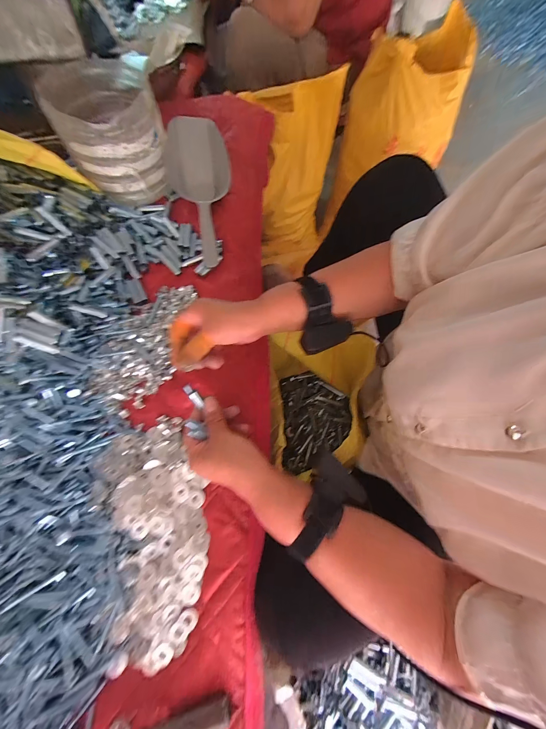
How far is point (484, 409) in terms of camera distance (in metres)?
0.20

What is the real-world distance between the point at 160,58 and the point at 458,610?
3.193 ft

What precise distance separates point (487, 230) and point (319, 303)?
169 millimetres

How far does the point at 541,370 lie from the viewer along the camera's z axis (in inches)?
6.72

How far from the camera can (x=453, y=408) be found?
22.2cm

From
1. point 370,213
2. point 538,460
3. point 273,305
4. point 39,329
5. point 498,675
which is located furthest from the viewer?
point 370,213

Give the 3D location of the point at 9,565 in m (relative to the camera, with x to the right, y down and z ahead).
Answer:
(-0.325, 0.248, 0.335)

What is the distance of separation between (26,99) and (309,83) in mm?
583

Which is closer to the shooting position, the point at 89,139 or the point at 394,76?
the point at 89,139

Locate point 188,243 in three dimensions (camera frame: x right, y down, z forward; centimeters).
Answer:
(-14.9, -21.4, 48.0)

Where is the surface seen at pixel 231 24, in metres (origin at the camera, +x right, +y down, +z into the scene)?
(-0.110, -0.901, 0.720)

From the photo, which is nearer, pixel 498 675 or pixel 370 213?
pixel 498 675

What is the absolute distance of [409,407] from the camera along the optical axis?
0.892 feet

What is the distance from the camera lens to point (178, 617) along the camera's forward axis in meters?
0.32

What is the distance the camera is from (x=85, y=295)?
1.435ft

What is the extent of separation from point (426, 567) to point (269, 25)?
3.885 feet

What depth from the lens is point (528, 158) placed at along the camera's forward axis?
0.19m

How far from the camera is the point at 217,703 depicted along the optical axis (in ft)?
0.95

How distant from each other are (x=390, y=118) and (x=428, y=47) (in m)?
0.18

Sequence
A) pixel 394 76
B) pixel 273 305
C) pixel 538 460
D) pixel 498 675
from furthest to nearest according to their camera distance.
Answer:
pixel 394 76, pixel 273 305, pixel 498 675, pixel 538 460

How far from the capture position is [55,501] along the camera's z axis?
0.34m

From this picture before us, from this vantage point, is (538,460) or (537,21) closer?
(538,460)

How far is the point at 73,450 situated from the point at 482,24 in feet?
8.86
